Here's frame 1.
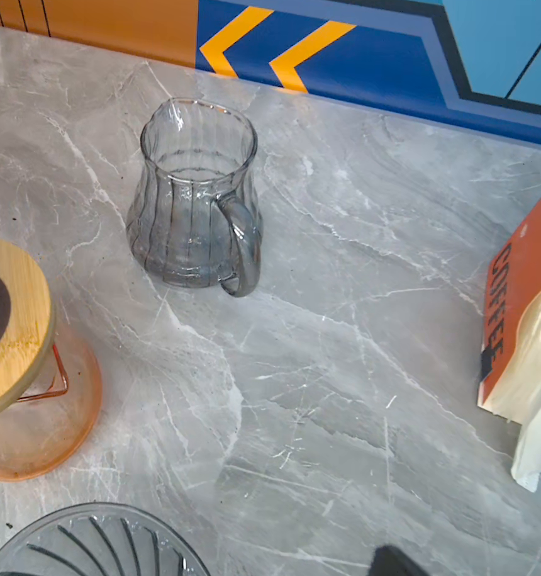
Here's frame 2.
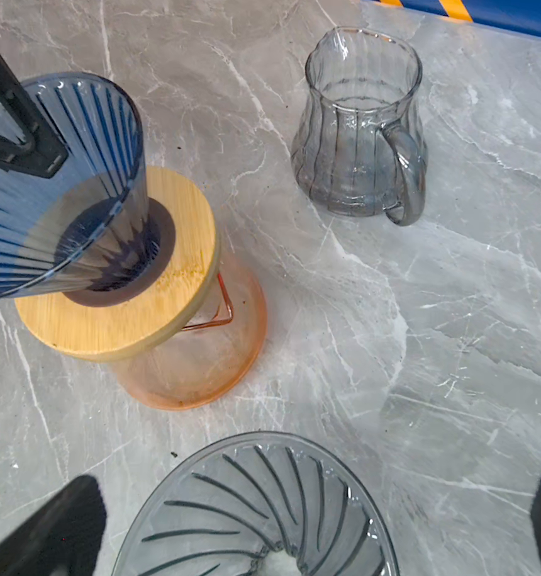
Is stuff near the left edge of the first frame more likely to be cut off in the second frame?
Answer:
no
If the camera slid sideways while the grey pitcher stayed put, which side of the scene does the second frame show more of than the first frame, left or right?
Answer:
left
